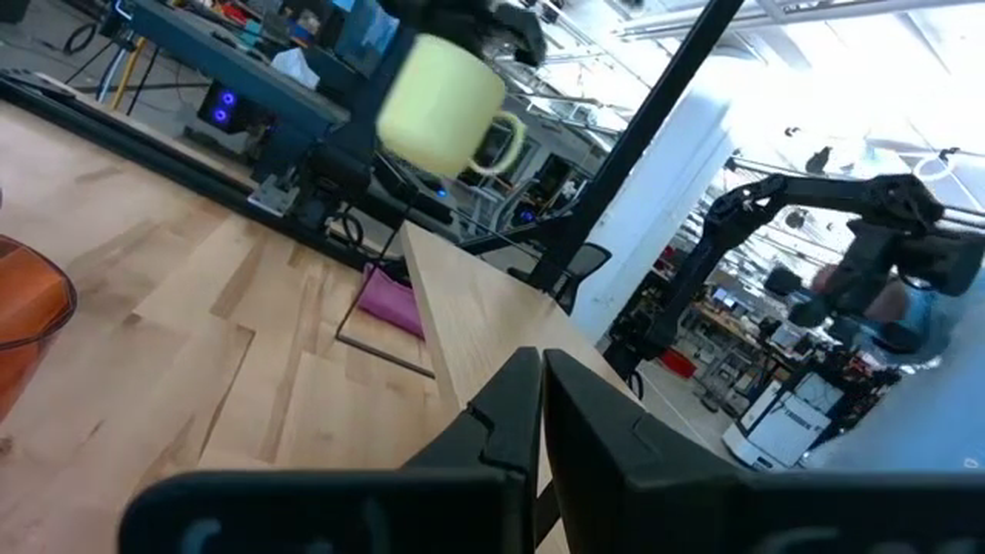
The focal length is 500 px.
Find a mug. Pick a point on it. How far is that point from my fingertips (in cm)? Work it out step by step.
Where the fingertips would meet: pixel (543, 369), depth ~ 11.0 cm
Mug: pixel (447, 97), depth ~ 39.7 cm
Forward = object depth - fingertip depth = 39.7 - 11.0 = 28.7 cm
Right of the fingertips ~ -5.0 cm
Down from the fingertips ~ -16.6 cm
Distance = sqrt(forward**2 + right**2 + down**2) = sqrt(28.7**2 + (-5.0)**2 + (-16.6)**2) = 33.5 cm
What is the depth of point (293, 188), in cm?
77.0
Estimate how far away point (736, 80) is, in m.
3.540
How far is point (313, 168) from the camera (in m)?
0.676
